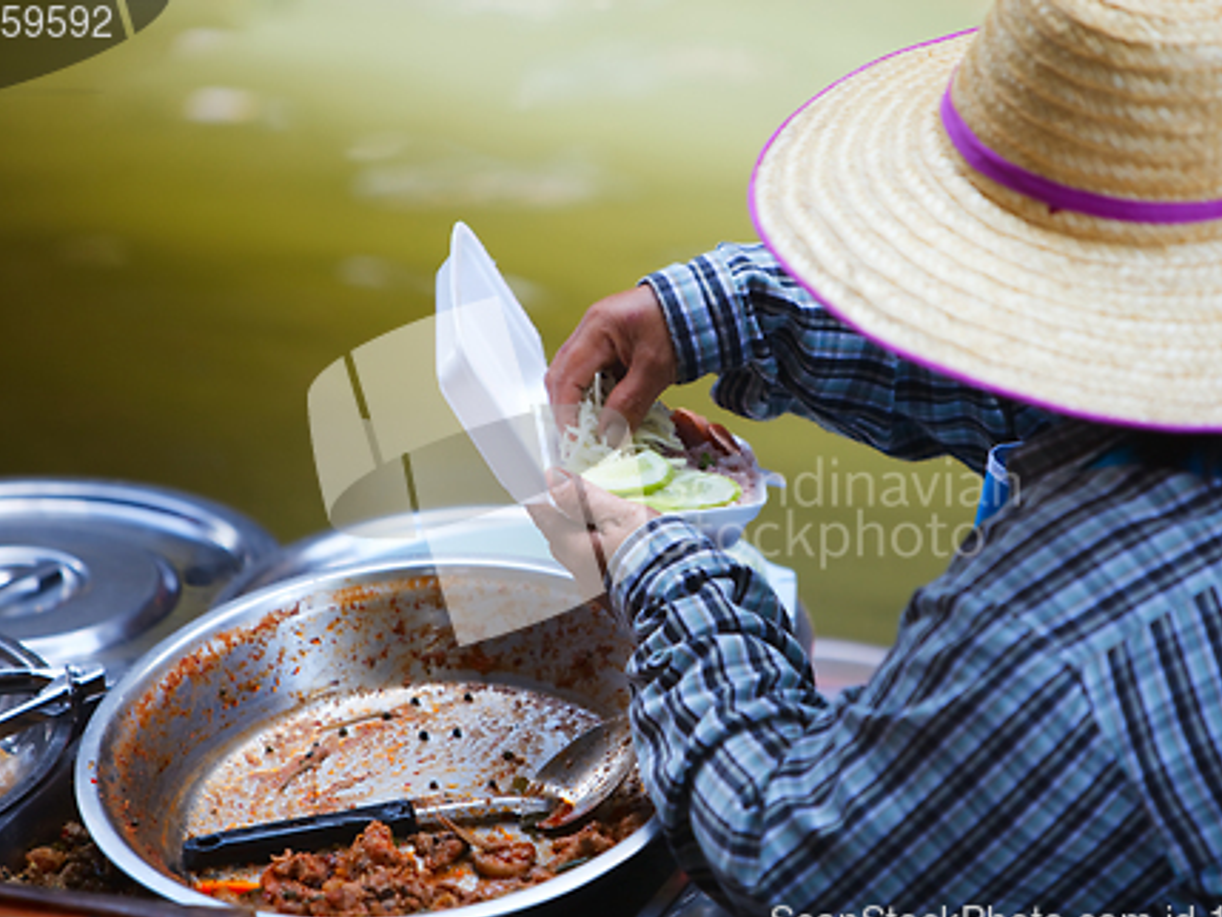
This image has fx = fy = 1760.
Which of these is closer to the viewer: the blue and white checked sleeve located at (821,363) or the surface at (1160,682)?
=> surface at (1160,682)
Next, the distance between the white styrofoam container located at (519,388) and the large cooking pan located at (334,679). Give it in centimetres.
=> 25.8
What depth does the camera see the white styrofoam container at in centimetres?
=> 116.4
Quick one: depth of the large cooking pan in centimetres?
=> 124.7
